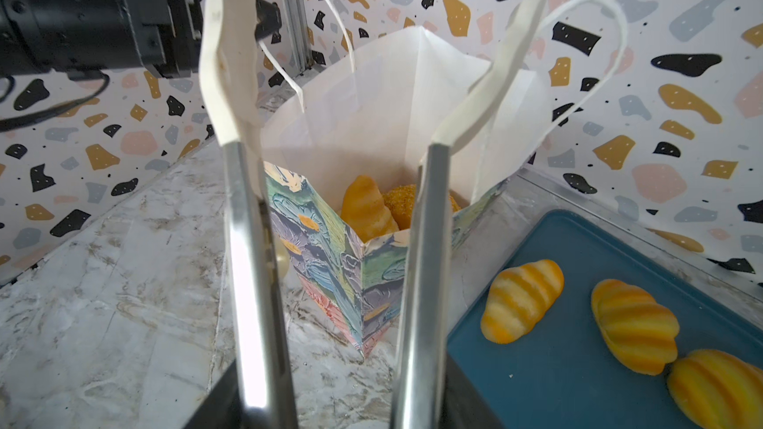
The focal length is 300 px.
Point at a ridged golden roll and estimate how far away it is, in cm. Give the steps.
Pixel: (527, 287)
Edges: (487, 338), (547, 260)
Apparent span = sqrt((547 - 487)^2 + (338 - 260)^2) = 98 px
True span ≈ 12.7 cm
Distance = focal length * true span / apparent span = 300 * 12.7 / 98 = 38.9 cm
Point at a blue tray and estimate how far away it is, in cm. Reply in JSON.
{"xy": [553, 383], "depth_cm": 32.8}
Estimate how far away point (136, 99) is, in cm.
53.4
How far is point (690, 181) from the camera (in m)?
0.385
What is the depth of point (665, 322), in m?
0.313
